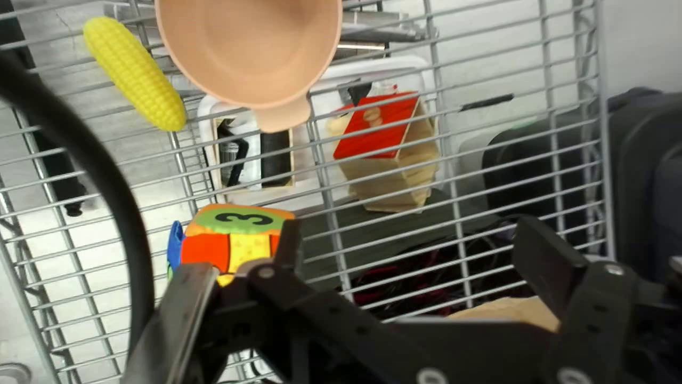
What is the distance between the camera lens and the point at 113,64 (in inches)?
10.79

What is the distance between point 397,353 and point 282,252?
0.06 meters

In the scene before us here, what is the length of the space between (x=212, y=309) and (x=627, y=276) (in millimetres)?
118

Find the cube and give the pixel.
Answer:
(228, 240)

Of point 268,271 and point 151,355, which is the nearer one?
point 151,355

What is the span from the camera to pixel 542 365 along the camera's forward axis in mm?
78

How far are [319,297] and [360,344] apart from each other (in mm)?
19

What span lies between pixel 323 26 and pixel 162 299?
22.2 centimetres

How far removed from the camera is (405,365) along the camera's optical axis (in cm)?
7.3

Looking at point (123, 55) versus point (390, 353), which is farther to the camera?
point (123, 55)

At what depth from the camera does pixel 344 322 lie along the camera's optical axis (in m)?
0.09

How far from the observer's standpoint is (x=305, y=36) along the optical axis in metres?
0.28

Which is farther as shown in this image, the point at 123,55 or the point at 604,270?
the point at 123,55

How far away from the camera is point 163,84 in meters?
0.28

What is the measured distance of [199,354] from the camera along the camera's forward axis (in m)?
0.09

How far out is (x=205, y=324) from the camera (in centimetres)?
9.4

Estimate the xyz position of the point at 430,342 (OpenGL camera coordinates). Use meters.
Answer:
(0.020, -0.034, -0.090)

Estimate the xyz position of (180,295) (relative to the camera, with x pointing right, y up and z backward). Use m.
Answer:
(-0.043, -0.027, -0.104)
